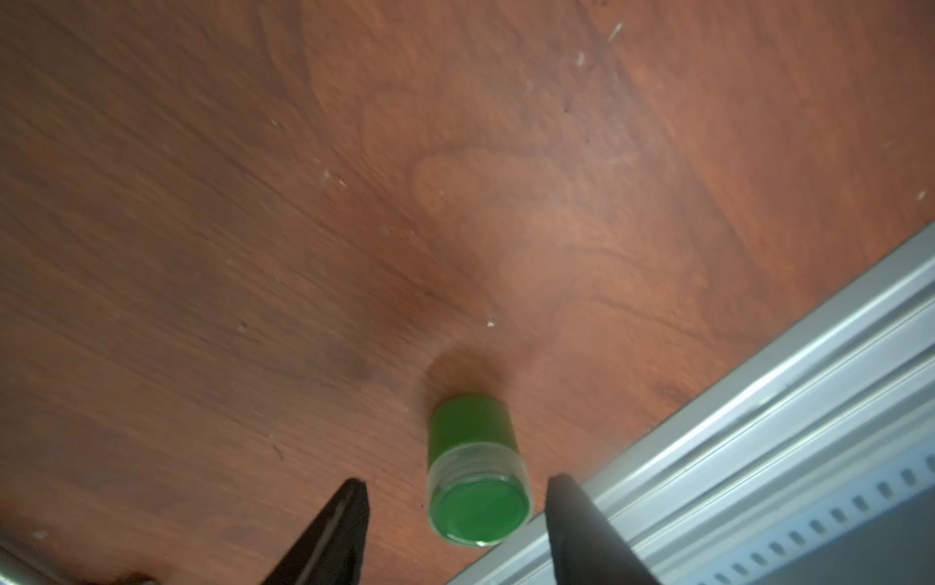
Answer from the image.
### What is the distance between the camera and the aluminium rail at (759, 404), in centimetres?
13.9 centimetres

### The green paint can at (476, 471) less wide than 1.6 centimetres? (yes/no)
No

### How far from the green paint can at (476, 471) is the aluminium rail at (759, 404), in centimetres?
12.9 centimetres

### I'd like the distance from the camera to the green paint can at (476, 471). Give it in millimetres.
100 millimetres

